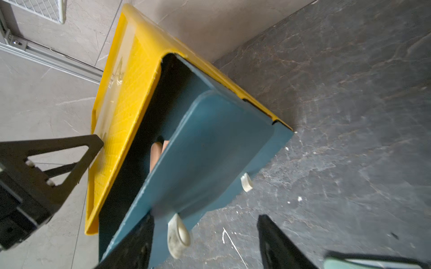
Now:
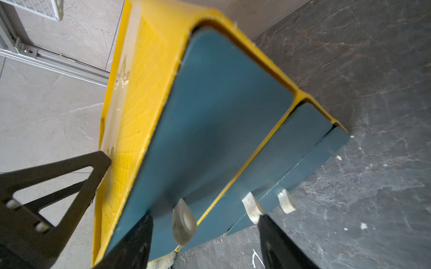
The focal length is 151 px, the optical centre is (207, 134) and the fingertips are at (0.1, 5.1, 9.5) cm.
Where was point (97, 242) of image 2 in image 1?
[91, 204]
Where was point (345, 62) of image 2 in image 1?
[294, 75]
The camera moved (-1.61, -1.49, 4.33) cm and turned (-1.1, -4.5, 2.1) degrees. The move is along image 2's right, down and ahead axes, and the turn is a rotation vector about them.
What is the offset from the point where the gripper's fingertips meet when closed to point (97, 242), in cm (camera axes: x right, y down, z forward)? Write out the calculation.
In image 1: (91, 204)
Lens distortion: small
Without the rotation = (91, 204) rotated by (1.1, 4.5, -2.1) degrees = (112, 201)
Shift in y = 201 - 242 = -41 px
Pixels from centre = 201 - 134 = 67 px
Depth = (focal length * move down - pixels from centre * move ahead) / shift = (151 * (-1.49) - 67 * 4.33) / (-41) = (-224.99 - 290.11) / (-41) = -515.1 / (-41) = 12.6 cm
Right of the camera ≈ -9.2 cm
Down from the camera ≈ 8.4 cm
From the fingertips = (right, down, depth) - fingertips = (-9.2, 8.4, 12.6) - (0.1, 5.1, 9.5) = (-9.3, 3.3, 3.1) cm
If I closed now, would that point be between the fingertips? no
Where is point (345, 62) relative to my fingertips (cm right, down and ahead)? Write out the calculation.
In image 1: (294, 75)
Lens distortion: small
Without the rotation = (294, 75) rotated by (1.1, 4.5, -2.1) degrees = (309, 65)
Shift in x = 309 - 345 = -36 px
Pixels from centre = 309 - 207 = 102 px
Depth = (focal length * move right - pixels from centre * move ahead) / shift = (151 * (-1.61) - 102 * 4.33) / (-36) = (-243.11 - 441.66) / (-36) = -684.77 / (-36) = 19.0 cm
Right of the camera ≈ 17.4 cm
Down from the camera ≈ -8.5 cm
From the fingertips = (right, down, depth) - fingertips = (17.4, -8.5, 19.0) - (0.1, 5.1, 9.5) = (17.3, -13.6, 9.5) cm
If I closed now, would that point be between the fingertips? no
